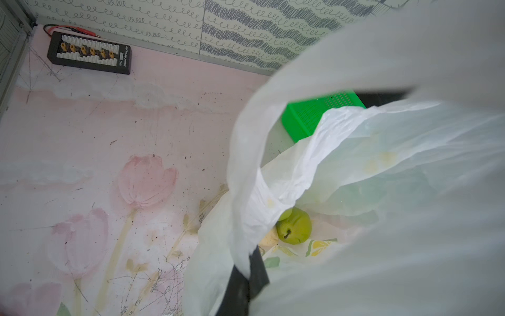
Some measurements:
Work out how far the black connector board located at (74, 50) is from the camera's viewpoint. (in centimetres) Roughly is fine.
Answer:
About 39 centimetres
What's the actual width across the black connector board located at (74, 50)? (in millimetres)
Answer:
About 72 millimetres
